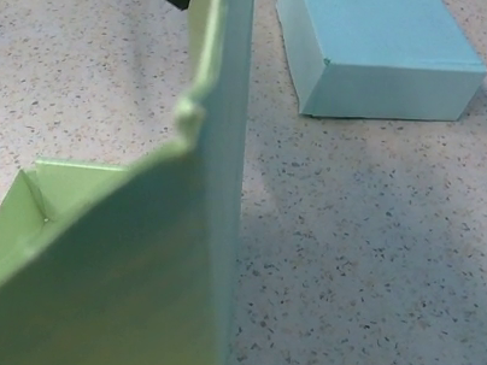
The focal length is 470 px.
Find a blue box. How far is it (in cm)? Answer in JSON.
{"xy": [375, 39], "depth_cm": 30.1}
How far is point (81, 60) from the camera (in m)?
0.346
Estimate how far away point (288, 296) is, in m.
0.236
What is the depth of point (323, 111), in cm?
31.1
